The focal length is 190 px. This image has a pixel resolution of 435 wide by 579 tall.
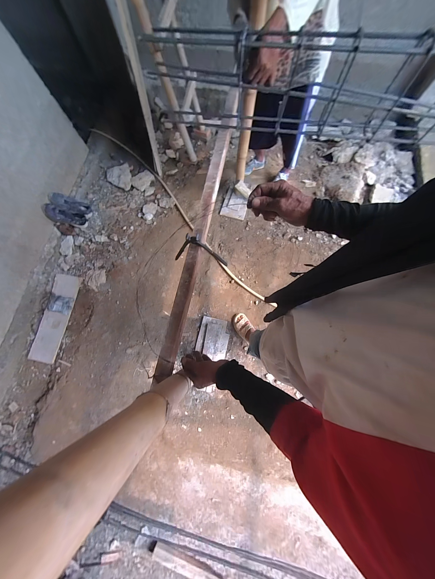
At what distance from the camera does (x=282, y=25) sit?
0.566 meters

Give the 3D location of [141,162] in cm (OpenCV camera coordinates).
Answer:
(-89.8, -149.7, 225.2)

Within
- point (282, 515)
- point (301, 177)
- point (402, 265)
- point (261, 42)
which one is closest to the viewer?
point (402, 265)

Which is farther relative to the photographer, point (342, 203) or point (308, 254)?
point (308, 254)

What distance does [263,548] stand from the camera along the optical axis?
1.159 metres

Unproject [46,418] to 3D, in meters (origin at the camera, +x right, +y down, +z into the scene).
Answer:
(-1.239, 0.933, 1.389)

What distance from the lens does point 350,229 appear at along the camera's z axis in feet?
1.341

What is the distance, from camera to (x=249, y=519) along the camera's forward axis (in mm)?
1163

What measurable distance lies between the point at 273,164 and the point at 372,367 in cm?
233.5

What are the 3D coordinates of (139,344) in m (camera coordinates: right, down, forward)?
(-0.584, 0.408, 1.431)

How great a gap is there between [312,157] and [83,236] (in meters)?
2.493

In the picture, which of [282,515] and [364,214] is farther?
[282,515]

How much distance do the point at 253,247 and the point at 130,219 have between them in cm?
120.1

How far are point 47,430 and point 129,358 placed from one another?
76.2 centimetres

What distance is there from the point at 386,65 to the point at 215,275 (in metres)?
1.249

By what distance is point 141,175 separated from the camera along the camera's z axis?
210.1 cm

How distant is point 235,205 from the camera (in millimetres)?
1710

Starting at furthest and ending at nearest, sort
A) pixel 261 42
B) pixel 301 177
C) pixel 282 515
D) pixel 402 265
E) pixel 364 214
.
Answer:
pixel 301 177 → pixel 282 515 → pixel 261 42 → pixel 364 214 → pixel 402 265

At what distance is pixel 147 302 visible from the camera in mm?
1513

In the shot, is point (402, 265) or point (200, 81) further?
point (200, 81)

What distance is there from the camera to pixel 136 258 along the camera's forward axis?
5.386 ft

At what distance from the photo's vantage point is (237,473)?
3.960ft

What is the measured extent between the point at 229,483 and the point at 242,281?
4.374 feet
